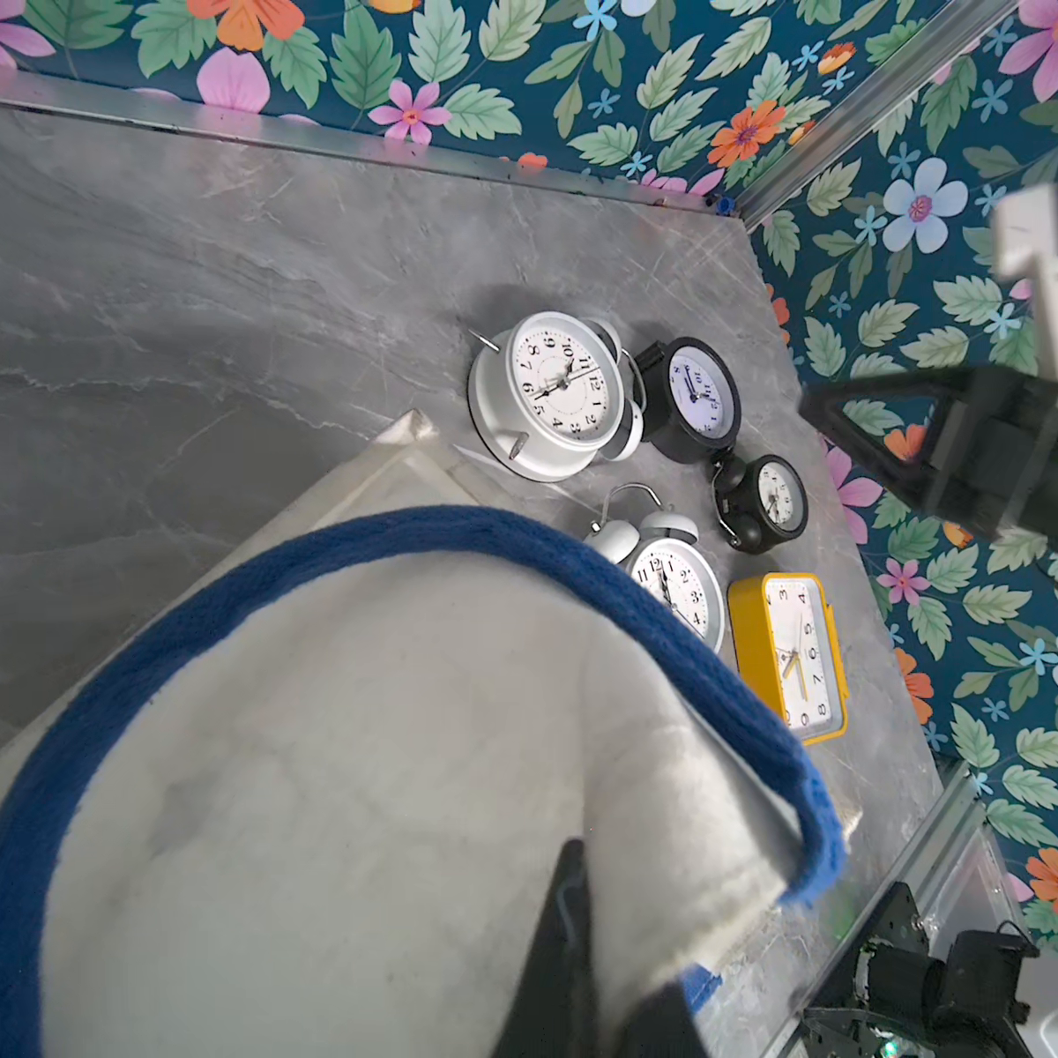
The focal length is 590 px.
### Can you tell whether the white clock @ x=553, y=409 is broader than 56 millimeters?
Yes

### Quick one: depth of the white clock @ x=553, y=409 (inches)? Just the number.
17.2

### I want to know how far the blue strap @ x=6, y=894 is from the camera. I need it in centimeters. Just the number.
10.9

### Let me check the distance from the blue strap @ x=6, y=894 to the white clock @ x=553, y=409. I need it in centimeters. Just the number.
36.6

